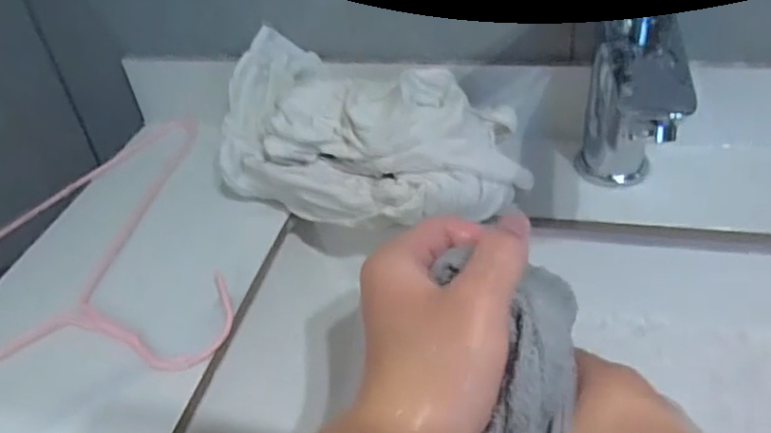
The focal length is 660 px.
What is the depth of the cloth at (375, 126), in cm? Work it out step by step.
Endpoints: (229, 109), (533, 182)
True span ≈ 21.7 cm
Span in pixels = √((533 − 229)² + (182 − 109)²) = 313 px
Distance = focal length × true span / span in pixels = 660 × 21.7 / 313 = 45.8 cm
